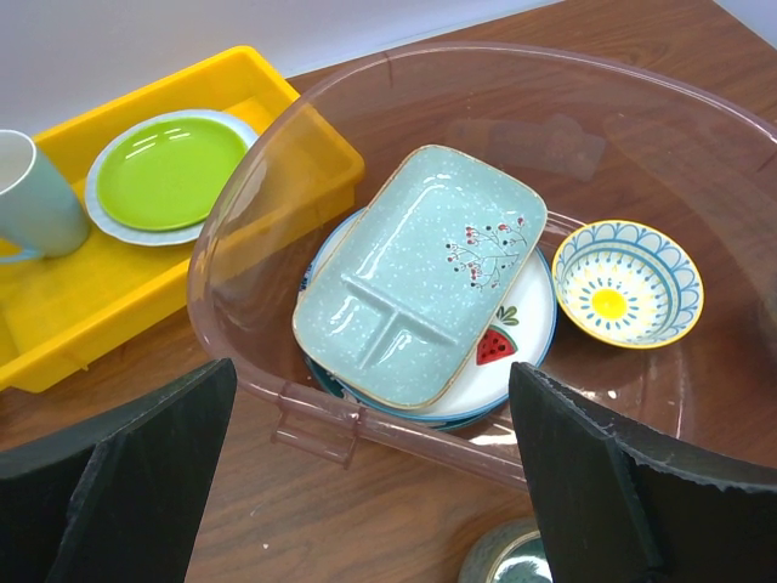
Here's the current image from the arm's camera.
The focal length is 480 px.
Placing a thin print of this photo face down on a lightbox and looking down through the paper, which side would the plastic bin located at x=613, y=140 appear on: right or left? Left.
If you covered the right half of this photo with your hand, would most of the bowl located at x=627, y=284 still be visible? No.
